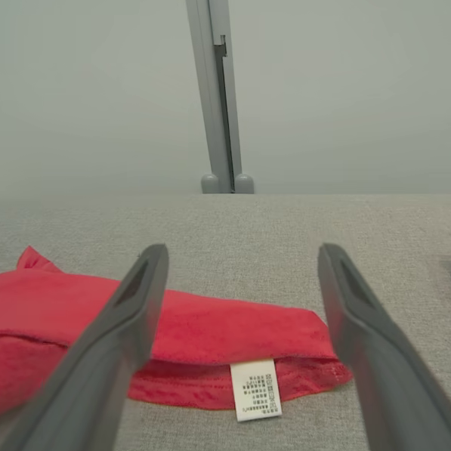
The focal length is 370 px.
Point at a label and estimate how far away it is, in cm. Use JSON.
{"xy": [255, 388], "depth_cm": 21.0}
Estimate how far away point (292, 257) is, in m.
0.33
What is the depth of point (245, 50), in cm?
65.5
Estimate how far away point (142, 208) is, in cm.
43.8
